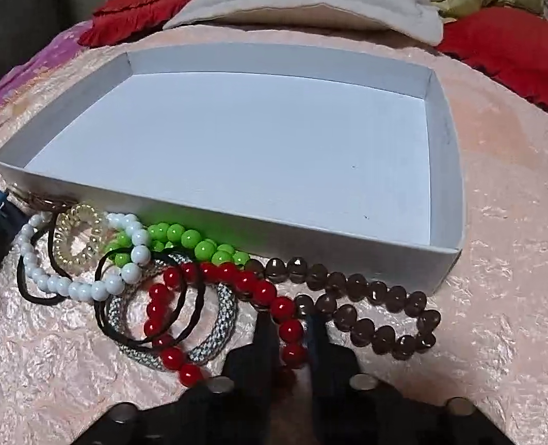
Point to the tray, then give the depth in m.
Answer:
[228, 217], 0.127 m

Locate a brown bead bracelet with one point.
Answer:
[372, 310]

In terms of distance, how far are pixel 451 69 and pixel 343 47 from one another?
5.25 inches

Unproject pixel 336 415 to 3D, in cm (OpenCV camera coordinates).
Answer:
(1.5, 4.7, 6.6)

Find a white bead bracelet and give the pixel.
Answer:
[73, 284]

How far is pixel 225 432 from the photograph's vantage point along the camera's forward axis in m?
0.06

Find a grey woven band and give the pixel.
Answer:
(223,325)

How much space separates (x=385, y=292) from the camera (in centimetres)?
12.5

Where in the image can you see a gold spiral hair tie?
(81,237)

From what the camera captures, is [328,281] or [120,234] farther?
[120,234]

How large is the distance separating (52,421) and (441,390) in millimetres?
165

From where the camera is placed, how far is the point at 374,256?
11.8cm

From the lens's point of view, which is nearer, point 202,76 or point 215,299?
point 215,299

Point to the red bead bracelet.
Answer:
(210, 273)

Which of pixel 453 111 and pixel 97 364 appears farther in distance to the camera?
pixel 453 111

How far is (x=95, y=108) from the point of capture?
28.0 centimetres

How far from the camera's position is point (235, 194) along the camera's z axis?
175 mm

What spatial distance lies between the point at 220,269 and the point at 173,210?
0.04 meters

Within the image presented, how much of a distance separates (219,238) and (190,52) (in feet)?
0.82

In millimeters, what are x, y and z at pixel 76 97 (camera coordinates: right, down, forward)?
(-204, -132, 266)

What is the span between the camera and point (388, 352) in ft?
0.37

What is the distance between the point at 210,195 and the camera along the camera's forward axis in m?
0.18

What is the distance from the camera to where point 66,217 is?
0.522 ft
